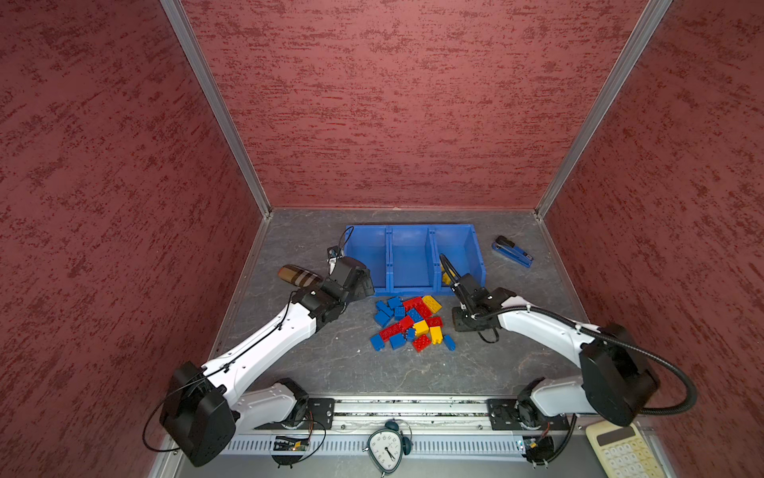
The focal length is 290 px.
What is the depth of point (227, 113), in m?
0.937
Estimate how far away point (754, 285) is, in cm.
53.5
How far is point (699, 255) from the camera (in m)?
0.629
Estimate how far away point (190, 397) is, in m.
0.446
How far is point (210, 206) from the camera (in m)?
0.904
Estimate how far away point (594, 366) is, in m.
0.435
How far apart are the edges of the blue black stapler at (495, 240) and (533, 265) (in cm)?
16.0
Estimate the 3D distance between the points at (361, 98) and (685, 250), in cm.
92.6
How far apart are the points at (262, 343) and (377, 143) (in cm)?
76.0
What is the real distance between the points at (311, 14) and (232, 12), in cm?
20.2
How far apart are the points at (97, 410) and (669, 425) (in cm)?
126.0
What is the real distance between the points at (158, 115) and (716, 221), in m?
1.272
